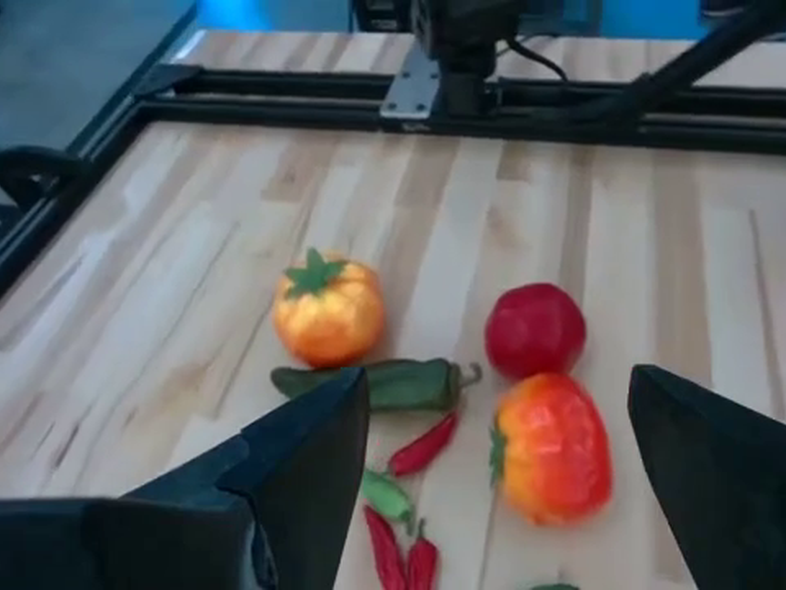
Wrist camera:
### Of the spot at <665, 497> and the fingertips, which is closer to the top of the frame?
The fingertips

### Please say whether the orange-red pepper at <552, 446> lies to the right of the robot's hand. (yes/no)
Yes

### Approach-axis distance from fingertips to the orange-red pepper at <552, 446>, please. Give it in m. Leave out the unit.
0.132

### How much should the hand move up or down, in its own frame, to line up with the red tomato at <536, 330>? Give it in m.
down by 0.075

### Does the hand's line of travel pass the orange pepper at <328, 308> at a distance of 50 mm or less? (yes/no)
No

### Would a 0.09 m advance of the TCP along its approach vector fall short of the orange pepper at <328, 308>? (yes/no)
Yes

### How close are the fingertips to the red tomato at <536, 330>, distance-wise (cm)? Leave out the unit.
22.5

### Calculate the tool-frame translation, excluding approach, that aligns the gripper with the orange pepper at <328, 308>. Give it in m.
left by 0.090, down by 0.067

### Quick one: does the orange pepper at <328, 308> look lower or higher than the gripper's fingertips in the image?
Higher

